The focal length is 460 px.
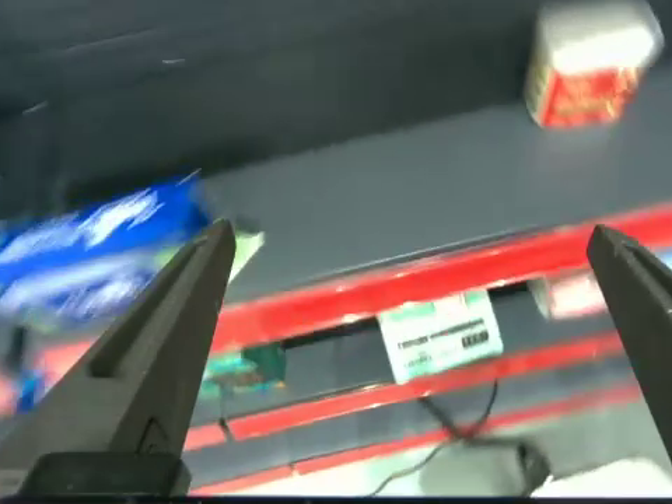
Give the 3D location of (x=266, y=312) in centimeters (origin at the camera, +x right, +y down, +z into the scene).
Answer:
(-5.6, 5.1, 38.7)

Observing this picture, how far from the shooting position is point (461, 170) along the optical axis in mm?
401

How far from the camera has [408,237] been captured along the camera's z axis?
37.7cm

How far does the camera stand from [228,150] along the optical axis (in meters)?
0.477

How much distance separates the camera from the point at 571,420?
1.045m

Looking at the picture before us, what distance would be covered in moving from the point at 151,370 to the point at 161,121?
1.616 feet

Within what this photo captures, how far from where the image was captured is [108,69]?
556mm

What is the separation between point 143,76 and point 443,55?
34.8 cm

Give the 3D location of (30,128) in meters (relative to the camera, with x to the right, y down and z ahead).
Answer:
(-0.346, -0.141, 0.562)

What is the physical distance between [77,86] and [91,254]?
343 millimetres

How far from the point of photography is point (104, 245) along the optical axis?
31.7 cm

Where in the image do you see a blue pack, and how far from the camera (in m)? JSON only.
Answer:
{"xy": [73, 261], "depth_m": 0.325}

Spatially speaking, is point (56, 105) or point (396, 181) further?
point (56, 105)

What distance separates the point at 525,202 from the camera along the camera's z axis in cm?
36.9

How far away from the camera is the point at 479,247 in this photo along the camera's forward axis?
36.1 centimetres

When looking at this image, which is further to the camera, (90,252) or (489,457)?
(489,457)

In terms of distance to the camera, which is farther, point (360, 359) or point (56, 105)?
point (360, 359)

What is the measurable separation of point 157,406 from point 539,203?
34.9 cm
